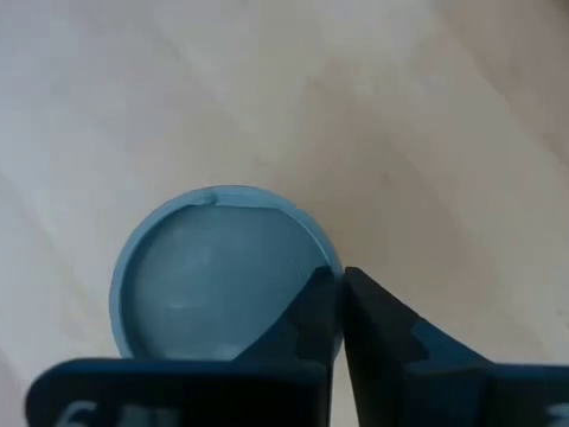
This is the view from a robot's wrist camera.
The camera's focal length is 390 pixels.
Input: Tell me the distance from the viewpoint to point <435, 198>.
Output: around 14.9 cm
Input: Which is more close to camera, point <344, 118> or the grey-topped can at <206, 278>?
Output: the grey-topped can at <206, 278>
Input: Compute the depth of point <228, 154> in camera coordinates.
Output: around 15.4 cm
